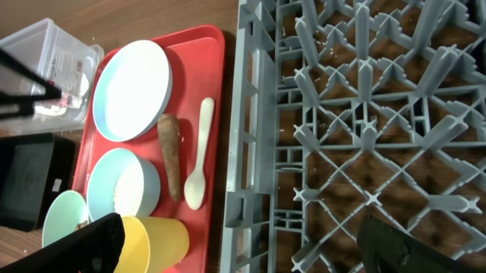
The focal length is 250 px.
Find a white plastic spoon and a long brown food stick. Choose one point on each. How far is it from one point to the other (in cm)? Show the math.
White plastic spoon: at (194, 186), depth ≈ 33.6 cm
Long brown food stick: at (168, 123), depth ≈ 35.3 cm
Gap in the image plane ≈ 9.6 cm
Depth gap = 35.3 − 33.6 = 1.7 cm
Distance = √(gap in the image plane² + depth gap²) = √(9.6² + 1.7²) = 9.7 cm
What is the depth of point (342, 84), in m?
0.275
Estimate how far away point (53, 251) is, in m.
0.063
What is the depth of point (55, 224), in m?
0.406
